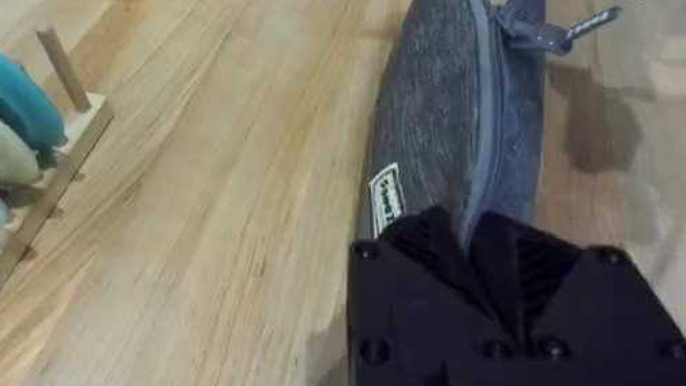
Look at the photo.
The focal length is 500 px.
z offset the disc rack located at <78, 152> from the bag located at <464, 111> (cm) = 5
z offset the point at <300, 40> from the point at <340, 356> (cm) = 13
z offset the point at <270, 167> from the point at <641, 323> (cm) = 18
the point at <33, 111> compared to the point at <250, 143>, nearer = point at <33, 111>
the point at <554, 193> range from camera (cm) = 30
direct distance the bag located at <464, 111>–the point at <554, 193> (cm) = 11
